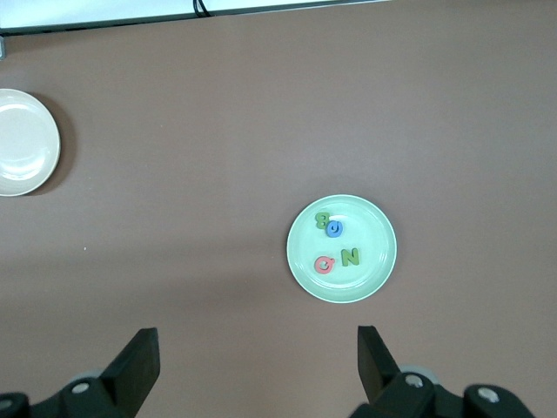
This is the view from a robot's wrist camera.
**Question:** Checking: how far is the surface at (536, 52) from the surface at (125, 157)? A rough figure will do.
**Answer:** 78 cm

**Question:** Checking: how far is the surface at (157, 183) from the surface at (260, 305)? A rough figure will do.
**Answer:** 30 cm

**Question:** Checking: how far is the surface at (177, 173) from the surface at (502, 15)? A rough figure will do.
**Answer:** 66 cm

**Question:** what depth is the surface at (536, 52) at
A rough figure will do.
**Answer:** 61 cm

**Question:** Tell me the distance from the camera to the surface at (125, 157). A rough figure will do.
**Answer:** 64 cm

